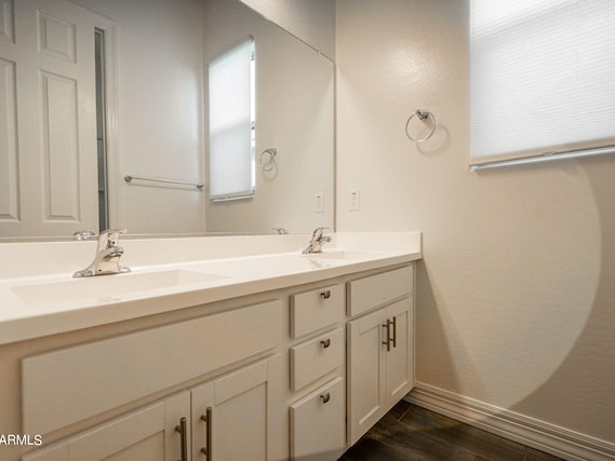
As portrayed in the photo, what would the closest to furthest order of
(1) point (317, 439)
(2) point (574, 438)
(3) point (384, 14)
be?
1. (1) point (317, 439)
2. (2) point (574, 438)
3. (3) point (384, 14)

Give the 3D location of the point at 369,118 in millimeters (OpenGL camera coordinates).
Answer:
(336, 612, -1783)

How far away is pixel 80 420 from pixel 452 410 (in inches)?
59.6

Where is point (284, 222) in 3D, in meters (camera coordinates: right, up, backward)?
(-0.12, 0.04, -1.70)

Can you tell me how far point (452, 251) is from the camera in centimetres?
152

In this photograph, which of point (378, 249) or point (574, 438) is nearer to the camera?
point (574, 438)

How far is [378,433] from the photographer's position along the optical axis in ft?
4.59

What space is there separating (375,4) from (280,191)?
3.71ft

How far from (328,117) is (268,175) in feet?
1.91

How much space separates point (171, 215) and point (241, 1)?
100cm

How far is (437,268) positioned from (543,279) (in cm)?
42

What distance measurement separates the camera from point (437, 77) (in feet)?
5.06

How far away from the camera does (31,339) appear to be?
0.51 meters

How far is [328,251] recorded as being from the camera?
5.91 feet

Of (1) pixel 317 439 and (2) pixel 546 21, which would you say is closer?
(1) pixel 317 439

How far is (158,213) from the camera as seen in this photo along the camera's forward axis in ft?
3.90

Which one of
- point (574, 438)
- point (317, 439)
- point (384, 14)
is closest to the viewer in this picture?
point (317, 439)

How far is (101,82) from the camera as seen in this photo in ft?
3.43

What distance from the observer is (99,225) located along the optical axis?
1.04 metres

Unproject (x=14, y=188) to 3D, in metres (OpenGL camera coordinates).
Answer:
(-0.80, 0.11, -0.90)

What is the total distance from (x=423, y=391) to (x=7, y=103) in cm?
191

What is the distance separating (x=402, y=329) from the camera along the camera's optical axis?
4.90 feet
